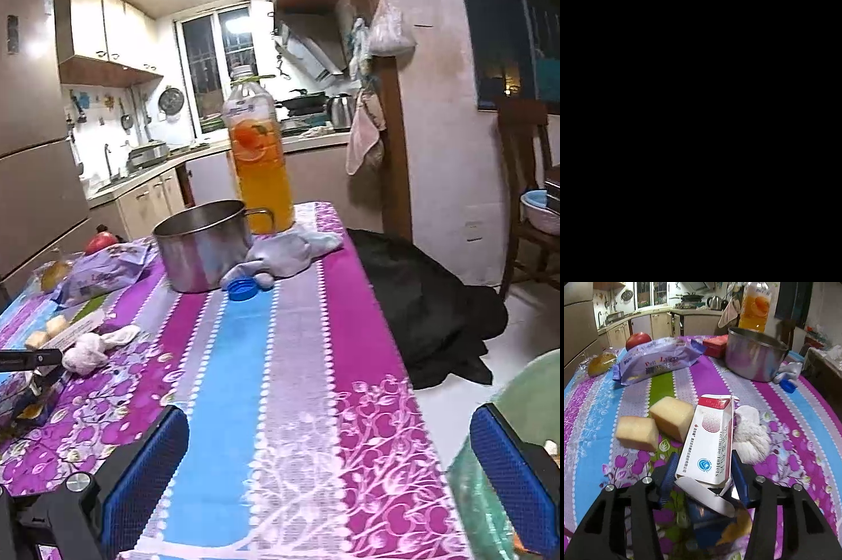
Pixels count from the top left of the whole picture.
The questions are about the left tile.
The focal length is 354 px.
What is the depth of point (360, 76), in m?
1.307
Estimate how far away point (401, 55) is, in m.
1.122
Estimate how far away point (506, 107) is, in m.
1.199
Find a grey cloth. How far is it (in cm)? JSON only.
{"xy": [291, 253], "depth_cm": 44.8}
